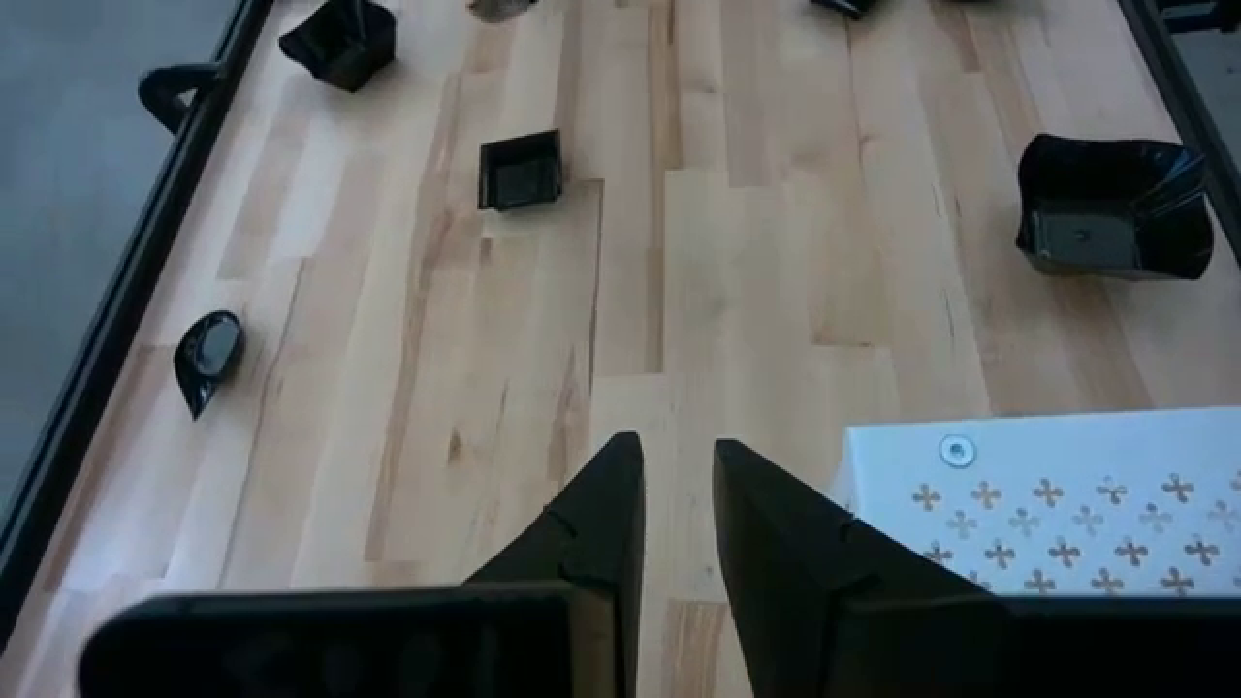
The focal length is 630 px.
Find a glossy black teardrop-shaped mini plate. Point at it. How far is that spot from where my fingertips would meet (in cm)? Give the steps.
Where the fingertips would meet: at (684, 464), depth ≈ 11.0 cm
Glossy black teardrop-shaped mini plate: at (214, 342), depth ≈ 44.1 cm
Ahead = object depth − fingertip depth = 44.1 − 11.0 = 33.1 cm
Right of the fingertips ≈ -30.1 cm
Down from the fingertips ≈ -2.8 cm
Straight-line distance = √(ahead² + right² + down²) = √(33.1² + (-30.1)² + (-2.8)²) = 44.8 cm
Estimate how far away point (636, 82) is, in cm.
48.5
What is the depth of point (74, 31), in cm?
233.1
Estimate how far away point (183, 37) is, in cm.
220.8
